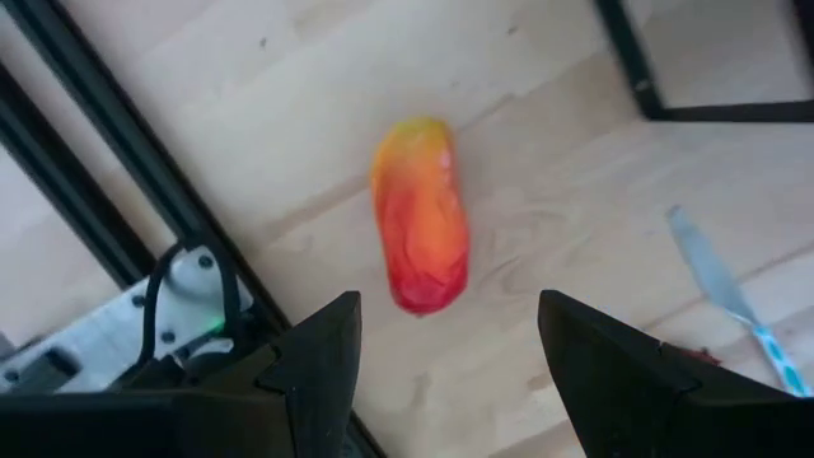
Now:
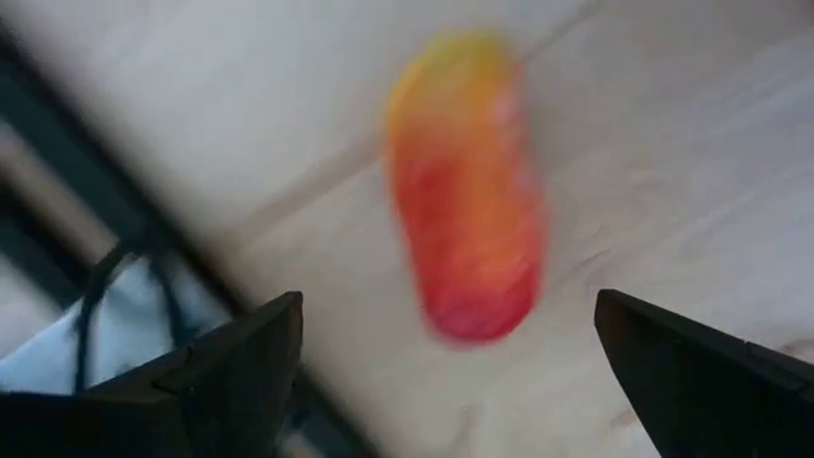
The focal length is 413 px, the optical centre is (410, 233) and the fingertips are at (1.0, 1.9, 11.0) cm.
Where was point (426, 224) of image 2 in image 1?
[395, 233]
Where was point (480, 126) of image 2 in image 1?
[429, 171]
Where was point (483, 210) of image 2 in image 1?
[431, 224]
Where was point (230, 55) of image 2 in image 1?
[272, 115]
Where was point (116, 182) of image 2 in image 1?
[184, 194]
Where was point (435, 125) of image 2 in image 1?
[403, 169]
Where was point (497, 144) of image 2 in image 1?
[440, 182]
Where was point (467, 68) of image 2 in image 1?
[423, 136]
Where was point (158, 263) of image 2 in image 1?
[206, 255]
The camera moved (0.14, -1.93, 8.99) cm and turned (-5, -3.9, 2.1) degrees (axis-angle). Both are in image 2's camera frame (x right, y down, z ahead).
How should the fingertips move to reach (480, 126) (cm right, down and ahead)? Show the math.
In image 1: (429, 171)
Lens distortion: small
Without the rotation = (429, 171) rotated by (5, 3.9, -2.1) degrees = (455, 132)
Disparity in x = 455 − 480 = -25 px
Pixels from centre = 455 − 410 = 45 px
Depth = (focal length × move right − pixels from centre × move ahead) / disparity = (413 × 0.14 − 45 × 8.99) / (-25) = (57.82 − 404.55) / (-25) = -346.73 / (-25) = 13.9 cm
Right of the camera = (x − centre x) × depth / focal length = (480 − 410) × 13.9 / 413 = 2.4 cm
Down from the camera = (y − centre y) × depth / focal length = (126 − 233) × 13.9 / 413 = -3.6 cm
From the fingertips = (right, down, depth) − fingertips = (2.4, -3.6, 13.9) − (1.0, 1.9, 11.0) = (1.4, -5.5, 2.9) cm
Between the fingers? no
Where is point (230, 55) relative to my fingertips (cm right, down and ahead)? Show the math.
In image 1: (272, 115)
Lens distortion: small
Without the rotation = (272, 115) rotated by (5, 3.9, -2.1) degrees = (294, 83)
Disparity in x = 294 − 230 = 64 px
Pixels from centre = 294 − 410 = -116 px
Depth = (focal length × move right − pixels from centre × move ahead) / disparity = (413 × 0.14 − (-116) × 8.99) / 64 = (57.82 − (-1042.84)) / 64 = 1100.66 / 64 = 17.2 cm
Right of the camera = (x − centre x) × depth / focal length = (230 − 410) × 17.2 / 413 = -7.5 cm
Down from the camera = (y − centre y) × depth / focal length = (55 − 233) × 17.2 / 413 = -7.4 cm
From the fingertips = (right, down, depth) − fingertips = (-7.5, -7.4, 17.2) − (1.0, 1.9, 11.0) = (-8.5, -9.3, 6.2) cm
Between the fingers? no
